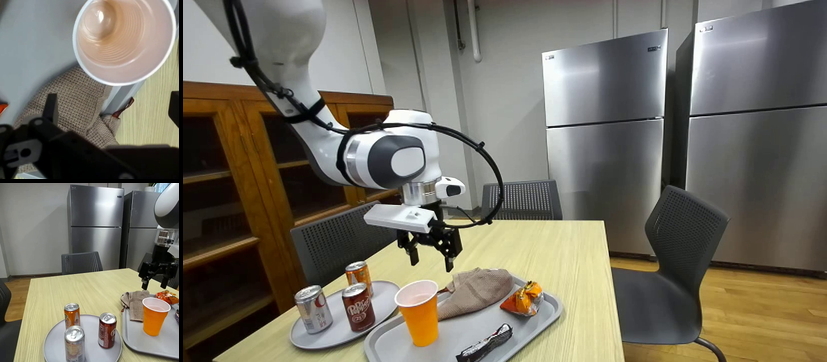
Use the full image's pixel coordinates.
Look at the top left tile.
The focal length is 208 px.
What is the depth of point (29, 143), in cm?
10.3
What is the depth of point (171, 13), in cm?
17.6
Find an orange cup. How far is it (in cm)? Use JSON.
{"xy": [124, 34], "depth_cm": 27.0}
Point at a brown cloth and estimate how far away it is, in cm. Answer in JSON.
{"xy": [78, 99], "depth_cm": 30.4}
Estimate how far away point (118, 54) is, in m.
0.248
